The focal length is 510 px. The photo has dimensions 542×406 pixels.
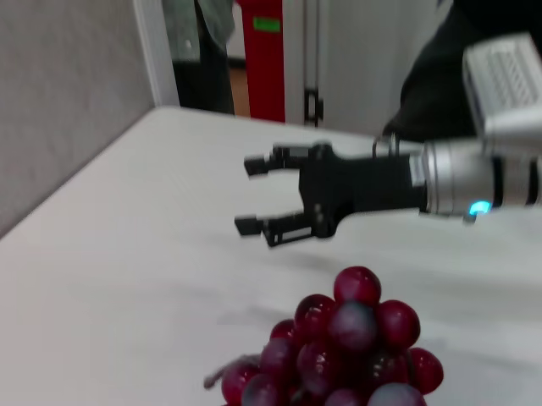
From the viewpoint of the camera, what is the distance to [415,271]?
1.638ft

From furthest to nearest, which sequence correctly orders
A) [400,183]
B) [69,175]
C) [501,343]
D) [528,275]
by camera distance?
[69,175]
[528,275]
[501,343]
[400,183]

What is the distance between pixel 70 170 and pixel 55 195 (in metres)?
0.05

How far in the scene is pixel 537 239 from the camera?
0.53 m

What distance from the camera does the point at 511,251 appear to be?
0.52 m

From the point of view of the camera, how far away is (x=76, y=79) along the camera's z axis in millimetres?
665

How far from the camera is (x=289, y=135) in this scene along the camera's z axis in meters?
0.71

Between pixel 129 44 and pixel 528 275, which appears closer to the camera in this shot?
pixel 528 275

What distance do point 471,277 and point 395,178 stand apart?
0.646 feet

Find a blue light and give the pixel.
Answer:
[478,208]

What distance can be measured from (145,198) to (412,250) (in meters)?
0.31

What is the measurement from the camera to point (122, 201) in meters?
0.61

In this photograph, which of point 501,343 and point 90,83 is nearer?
point 501,343

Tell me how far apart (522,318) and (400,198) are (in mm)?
197

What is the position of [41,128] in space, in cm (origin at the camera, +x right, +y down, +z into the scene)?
(-26.7, -9.1, 62.2)

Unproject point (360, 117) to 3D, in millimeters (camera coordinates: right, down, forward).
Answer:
(232, -214, 1263)

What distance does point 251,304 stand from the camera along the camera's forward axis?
47.9 cm

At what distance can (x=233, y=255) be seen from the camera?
53.0cm
